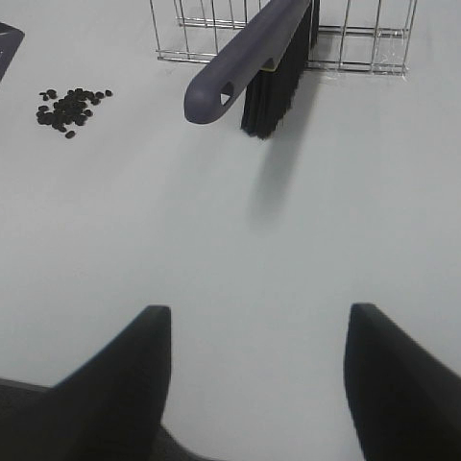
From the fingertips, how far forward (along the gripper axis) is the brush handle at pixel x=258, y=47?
I'd say 11.4 in.
